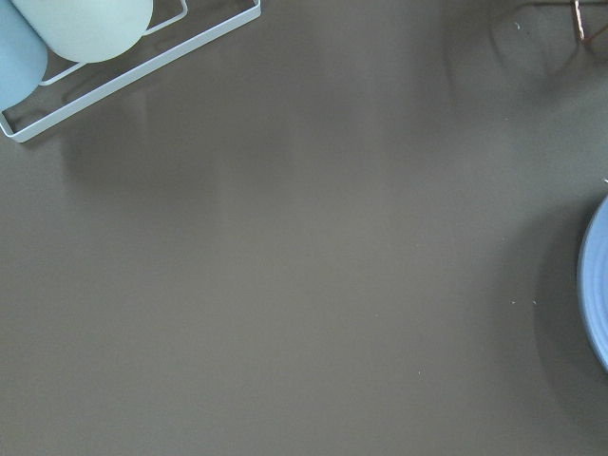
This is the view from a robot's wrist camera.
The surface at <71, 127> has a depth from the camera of 14.0 in.
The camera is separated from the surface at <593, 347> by 13.9 in.
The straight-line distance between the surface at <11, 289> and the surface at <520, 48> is 18.3 in.
